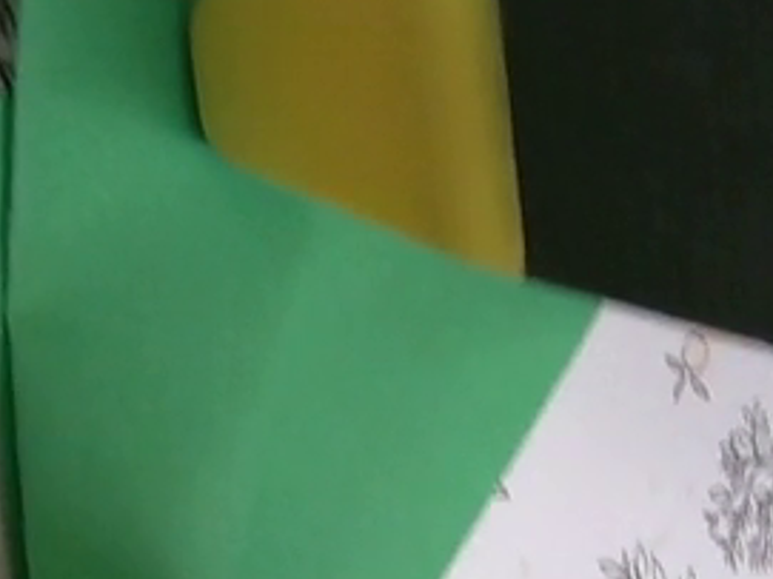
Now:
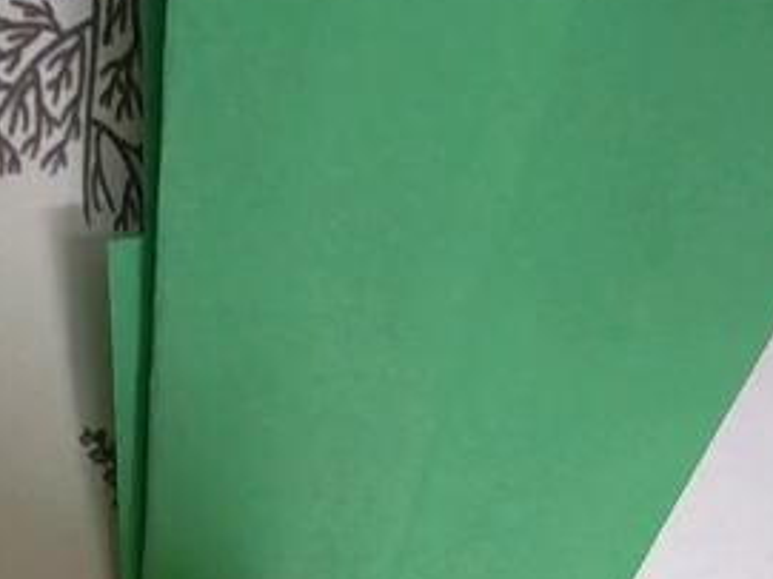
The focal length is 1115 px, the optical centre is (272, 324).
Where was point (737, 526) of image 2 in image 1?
[615, 452]
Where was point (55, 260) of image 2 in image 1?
out of view
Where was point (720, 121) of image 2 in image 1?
hidden
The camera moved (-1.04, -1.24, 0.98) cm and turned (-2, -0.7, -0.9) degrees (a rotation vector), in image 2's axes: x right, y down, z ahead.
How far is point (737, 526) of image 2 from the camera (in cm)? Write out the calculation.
Match in image 1: (615, 452)
Lens distortion: small
With the camera's turn undone = (615, 452) rotated by (2, 0.7, 0.9) degrees = (627, 419)
Shift in x = 627 - 737 = -110 px
Pixels from centre = 627 - 272 = 355 px
Depth = (focal length * move right - pixels from centre * move ahead) / shift = (1115 * (-1.04) - 355 * 0.98) / (-110) = (-1159.6 - 347.9) / (-110) = -1507.5 / (-110) = 13.7 cm
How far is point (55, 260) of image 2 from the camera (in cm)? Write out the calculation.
Match in image 1: out of view, so can't triangulate
Estimated depth: about 8.2 cm
